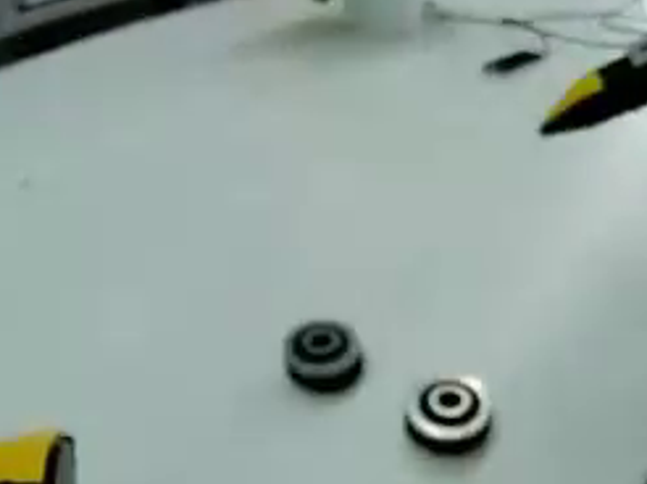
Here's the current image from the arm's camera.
width (the wheel at [324, 356]) (centimeters): 4.3
the wheel at [324, 356] camera range (centimeters): 28.9
